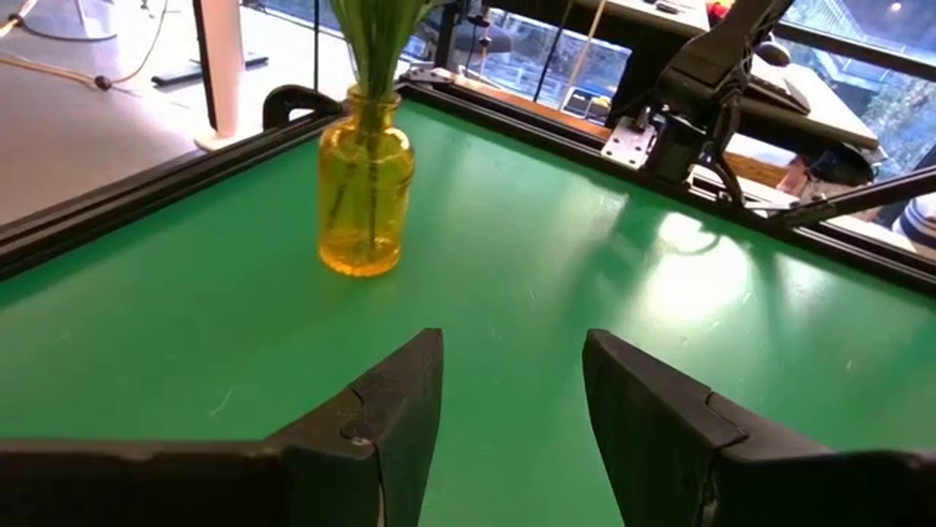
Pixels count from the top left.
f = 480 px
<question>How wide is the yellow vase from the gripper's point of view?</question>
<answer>about 6.1cm</answer>
